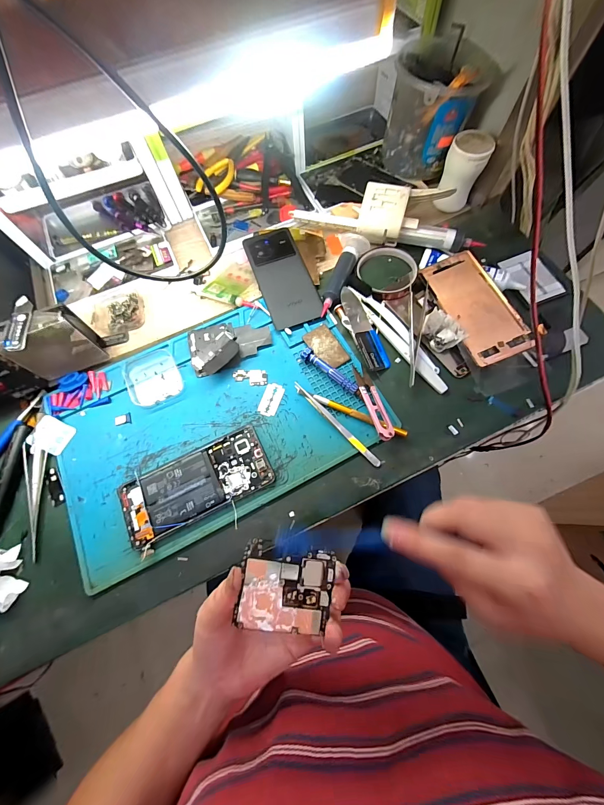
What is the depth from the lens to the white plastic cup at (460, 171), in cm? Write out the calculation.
Edge pixels: (482, 131), (440, 211)
Actual size across the view ≈ 13.4 cm
Size in pixels = √((482 - 440)² + (211 - 131)²) = 90 px
Focal length ≈ 300 px
Depth = focal length × actual size / size in pixels = 300 × 13.4 / 90 = 44.7 cm
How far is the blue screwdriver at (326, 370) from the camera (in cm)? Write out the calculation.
Edge pixels: (301, 351), (357, 393)
Actual size across the view ≈ 8.7 cm
Size in pixels = √((357 - 301)² + (393 - 351)²) = 70 px
Depth = focal length × actual size / size in pixels = 300 × 8.7 / 70 = 37.3 cm
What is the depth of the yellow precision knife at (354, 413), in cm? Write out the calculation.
Edge pixels: (313, 397), (407, 435)
Actual size across the view ≈ 12.0 cm
Size in pixels = √((407 - 313)² + (435 - 397)²) = 101 px
Depth = focal length × actual size / size in pixels = 300 × 12.0 / 101 = 35.6 cm
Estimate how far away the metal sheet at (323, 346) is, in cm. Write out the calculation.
Edge pixels: (312, 329), (340, 366)
Actual size across the view ≈ 6.0 cm
Size in pixels = √((340 - 312)² + (366 - 329)²) = 46 px
Depth = focal length × actual size / size in pixels = 300 × 6.0 / 46 = 39.1 cm
